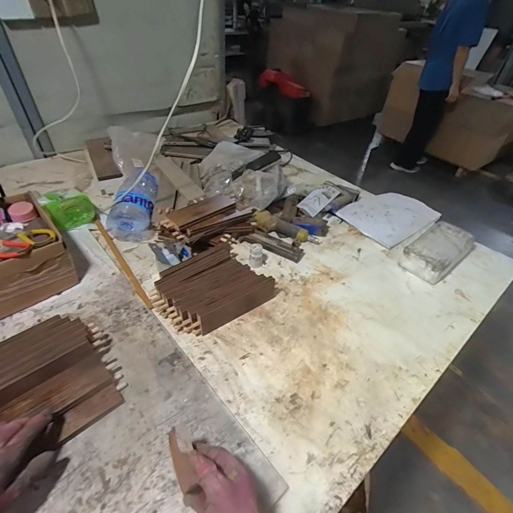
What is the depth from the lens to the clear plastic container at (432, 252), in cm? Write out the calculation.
Edges: (412, 274), (460, 228)
Actual size across the line of sight ≈ 17.7 cm
Size in the image = sqrt((460 - 412)^2 + (274 - 228)^2) = 66 px
Focal length ≈ 300 px
Distance from the camera = focal length * actual size / size in the image = 300 * 17.7 / 66 = 80.5 cm
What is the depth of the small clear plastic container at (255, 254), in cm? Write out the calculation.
Edges: (255, 243), (255, 268)
Actual size across the line of sight ≈ 6.5 cm
Size in the image = 268 - 243 = 25 px
Distance from the camera = focal length * actual size / size in the image = 300 * 6.5 / 25 = 78.0 cm
